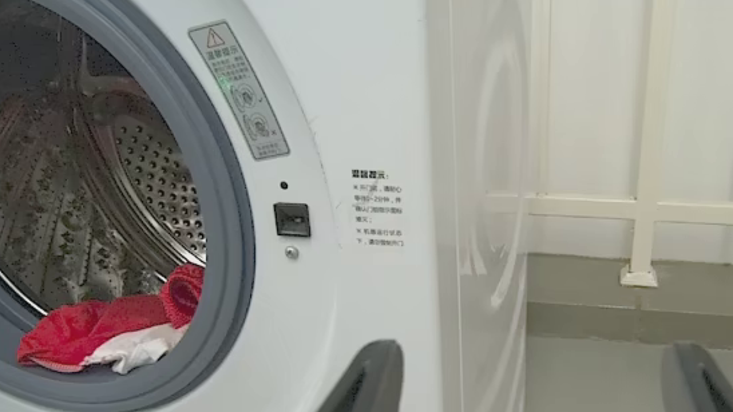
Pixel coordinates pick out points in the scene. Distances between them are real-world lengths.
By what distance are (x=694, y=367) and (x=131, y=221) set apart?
84.0 cm

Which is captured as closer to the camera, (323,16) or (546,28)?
(323,16)

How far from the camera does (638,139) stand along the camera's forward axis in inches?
45.12

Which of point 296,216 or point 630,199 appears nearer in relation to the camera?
point 296,216

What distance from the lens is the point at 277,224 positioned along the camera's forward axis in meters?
0.432

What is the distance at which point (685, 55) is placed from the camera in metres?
1.098

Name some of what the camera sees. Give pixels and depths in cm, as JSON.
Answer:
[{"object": "steel drum", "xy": [52, 193], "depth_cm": 79.0}]

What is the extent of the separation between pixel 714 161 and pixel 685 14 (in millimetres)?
271

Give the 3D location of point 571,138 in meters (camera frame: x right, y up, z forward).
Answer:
(0.376, 0.127, 1.191)

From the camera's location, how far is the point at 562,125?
1.191 metres

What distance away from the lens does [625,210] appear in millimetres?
1135

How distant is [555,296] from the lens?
111.5 cm

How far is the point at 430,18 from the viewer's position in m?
0.354

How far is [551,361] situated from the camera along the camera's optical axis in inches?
40.89

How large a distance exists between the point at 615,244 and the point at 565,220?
4.42 inches

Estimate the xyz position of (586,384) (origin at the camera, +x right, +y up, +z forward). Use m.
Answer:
(0.331, -0.277, 0.954)

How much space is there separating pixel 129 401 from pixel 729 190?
1.057 m

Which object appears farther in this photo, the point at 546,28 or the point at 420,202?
the point at 546,28
